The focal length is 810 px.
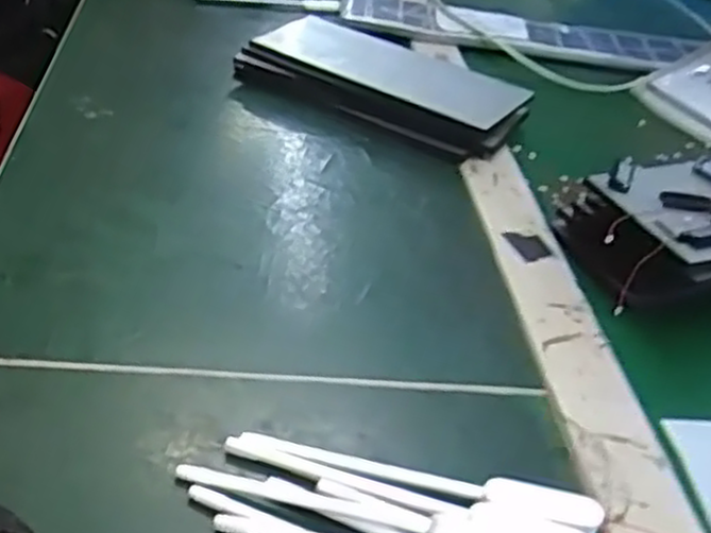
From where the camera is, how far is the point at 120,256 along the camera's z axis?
0.43 m

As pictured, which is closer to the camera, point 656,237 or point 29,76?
point 656,237

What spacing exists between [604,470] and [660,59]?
1.582 feet

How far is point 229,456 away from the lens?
1.104 ft

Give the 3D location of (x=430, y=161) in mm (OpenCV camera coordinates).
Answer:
(50, -71, 559)

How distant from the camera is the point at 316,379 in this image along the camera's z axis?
0.38 m

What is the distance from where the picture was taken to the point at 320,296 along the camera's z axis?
429mm

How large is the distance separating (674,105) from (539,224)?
22.7 cm

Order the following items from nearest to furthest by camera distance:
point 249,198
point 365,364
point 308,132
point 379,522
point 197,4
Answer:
point 379,522 < point 365,364 < point 249,198 < point 308,132 < point 197,4

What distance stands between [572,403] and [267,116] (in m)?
0.30

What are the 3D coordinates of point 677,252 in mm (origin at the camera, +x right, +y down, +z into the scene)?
(158, -7, 427)

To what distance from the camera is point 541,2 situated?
920 millimetres

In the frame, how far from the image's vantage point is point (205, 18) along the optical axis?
72.2 centimetres

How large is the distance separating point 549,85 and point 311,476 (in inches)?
18.51

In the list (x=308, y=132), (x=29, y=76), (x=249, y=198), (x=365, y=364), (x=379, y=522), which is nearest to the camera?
(x=379, y=522)

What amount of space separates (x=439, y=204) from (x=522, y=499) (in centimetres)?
23.0

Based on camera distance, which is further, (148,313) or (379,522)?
(148,313)

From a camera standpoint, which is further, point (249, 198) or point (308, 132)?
point (308, 132)

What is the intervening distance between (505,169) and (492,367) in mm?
197

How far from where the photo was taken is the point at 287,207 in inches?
19.29

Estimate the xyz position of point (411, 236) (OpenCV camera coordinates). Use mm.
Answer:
(32, -18, 486)

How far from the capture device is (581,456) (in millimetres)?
372

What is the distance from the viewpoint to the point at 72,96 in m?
0.56
